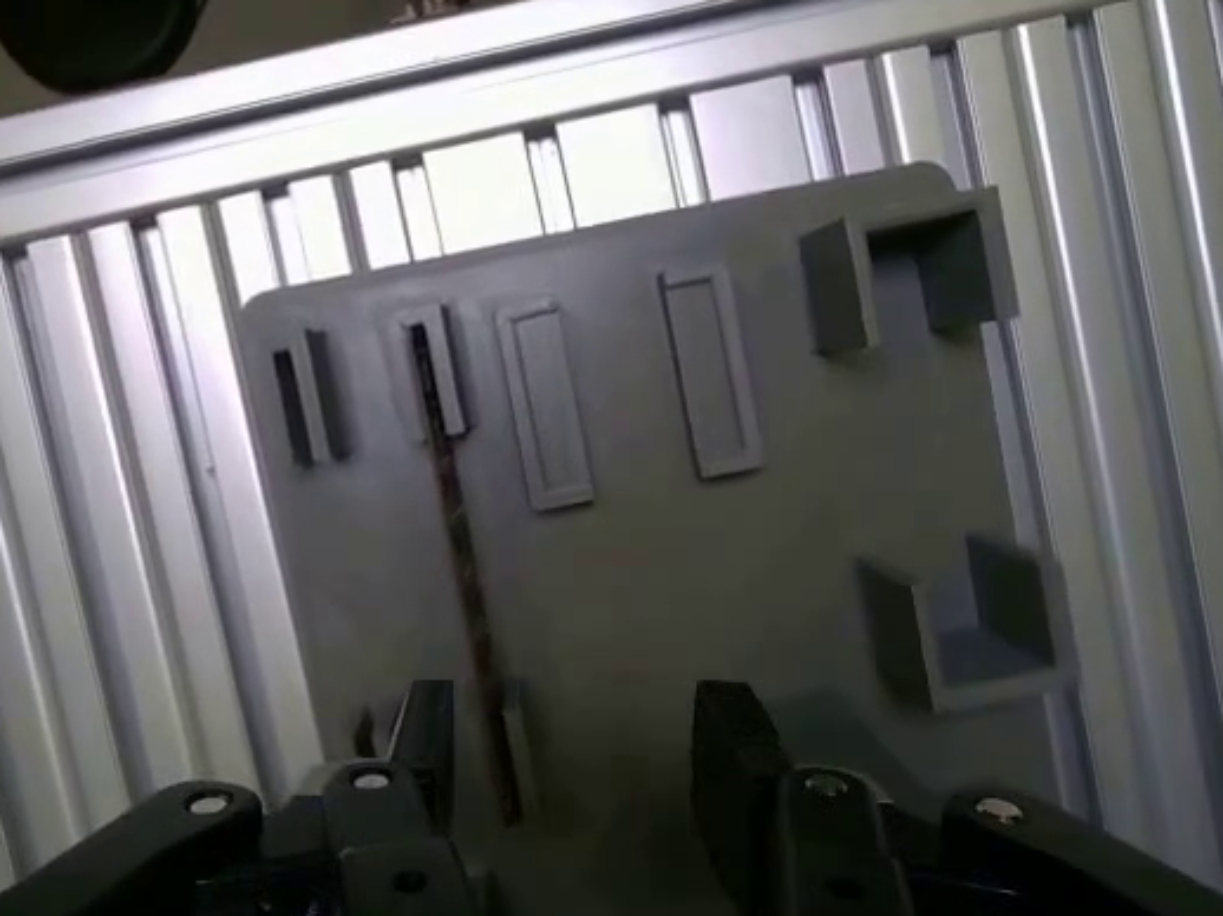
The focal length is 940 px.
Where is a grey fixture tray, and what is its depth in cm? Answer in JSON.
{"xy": [716, 409], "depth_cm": 25.7}
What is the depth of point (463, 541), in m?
0.27
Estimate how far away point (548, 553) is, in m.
0.27
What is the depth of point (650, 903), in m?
0.27
